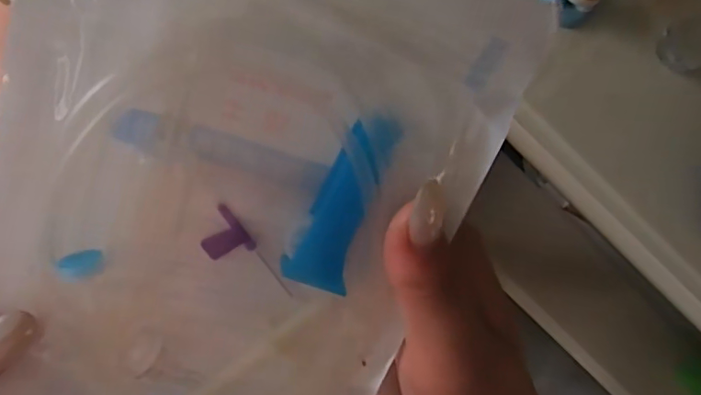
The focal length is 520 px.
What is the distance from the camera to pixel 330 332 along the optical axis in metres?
0.156

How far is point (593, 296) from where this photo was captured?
0.676 metres

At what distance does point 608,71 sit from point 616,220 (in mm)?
96

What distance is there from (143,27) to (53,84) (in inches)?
0.90

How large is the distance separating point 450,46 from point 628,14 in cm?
26.2

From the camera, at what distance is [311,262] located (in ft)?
0.456

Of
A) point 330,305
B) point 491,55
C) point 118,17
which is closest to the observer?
point 118,17

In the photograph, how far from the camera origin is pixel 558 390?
79.9cm

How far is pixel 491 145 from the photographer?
0.134 meters

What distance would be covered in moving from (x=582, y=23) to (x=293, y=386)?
11.07 inches

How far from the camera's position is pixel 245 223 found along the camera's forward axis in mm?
143

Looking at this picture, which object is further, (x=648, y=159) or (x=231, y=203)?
(x=648, y=159)

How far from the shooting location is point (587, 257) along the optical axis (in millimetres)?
677

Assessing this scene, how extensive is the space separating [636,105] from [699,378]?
43.4 centimetres

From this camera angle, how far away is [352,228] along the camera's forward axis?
0.137 metres

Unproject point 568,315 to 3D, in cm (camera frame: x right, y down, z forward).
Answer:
(29.7, 16.0, 72.4)

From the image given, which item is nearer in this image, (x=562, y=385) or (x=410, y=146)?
(x=410, y=146)

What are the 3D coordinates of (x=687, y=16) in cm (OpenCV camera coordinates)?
(20.5, -11.1, 31.1)

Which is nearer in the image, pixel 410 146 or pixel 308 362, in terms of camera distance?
pixel 410 146

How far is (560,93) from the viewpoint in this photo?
1.056 ft

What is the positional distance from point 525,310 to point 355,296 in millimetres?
628

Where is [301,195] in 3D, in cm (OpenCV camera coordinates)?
(-1.4, -0.1, 14.3)

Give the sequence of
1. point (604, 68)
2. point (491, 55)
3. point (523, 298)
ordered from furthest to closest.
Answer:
point (523, 298) > point (604, 68) > point (491, 55)
